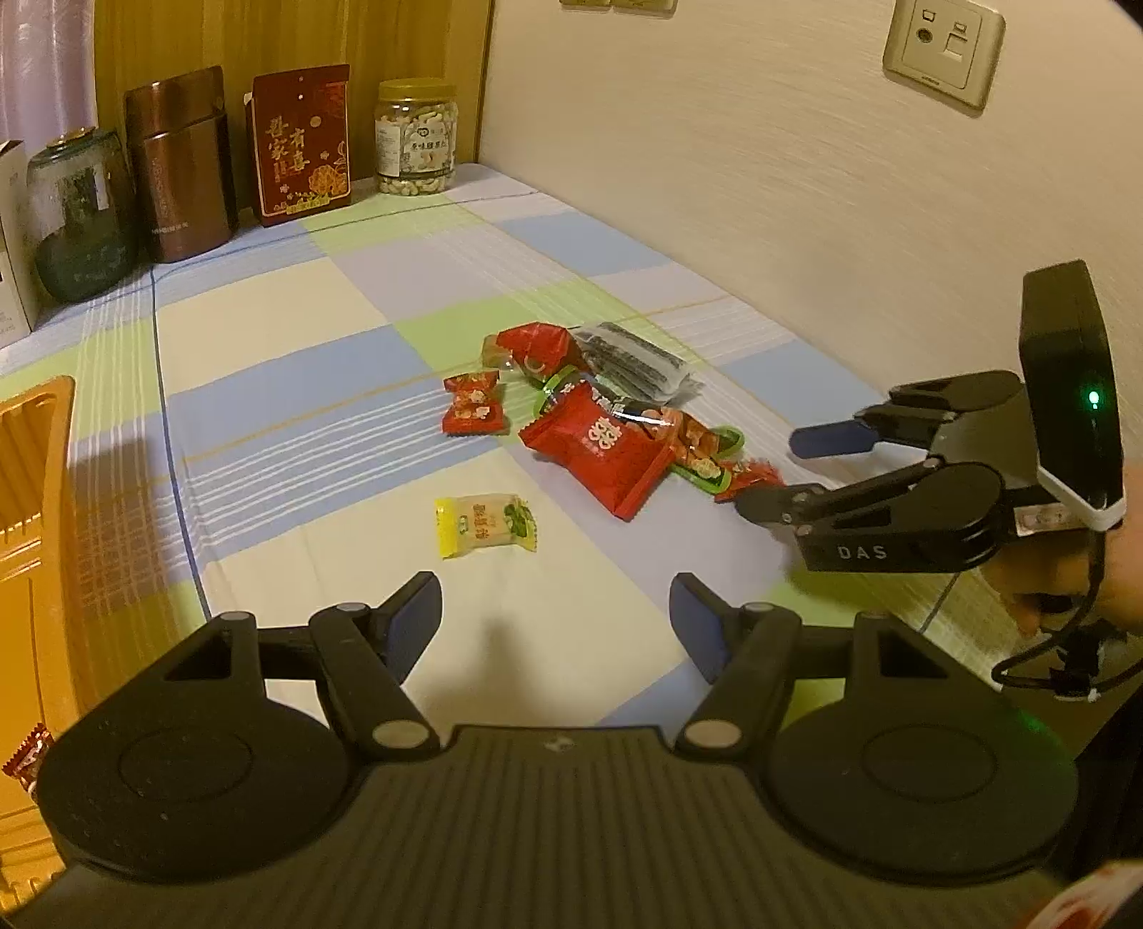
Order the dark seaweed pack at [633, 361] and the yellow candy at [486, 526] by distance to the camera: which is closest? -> The yellow candy
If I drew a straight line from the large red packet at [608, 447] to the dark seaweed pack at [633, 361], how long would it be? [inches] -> 3 inches
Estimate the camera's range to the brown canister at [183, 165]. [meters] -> 0.36 meters
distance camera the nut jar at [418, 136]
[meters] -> 0.51 meters
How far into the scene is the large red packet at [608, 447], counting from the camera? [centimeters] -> 26 centimeters
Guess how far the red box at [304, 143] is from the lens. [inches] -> 17 inches
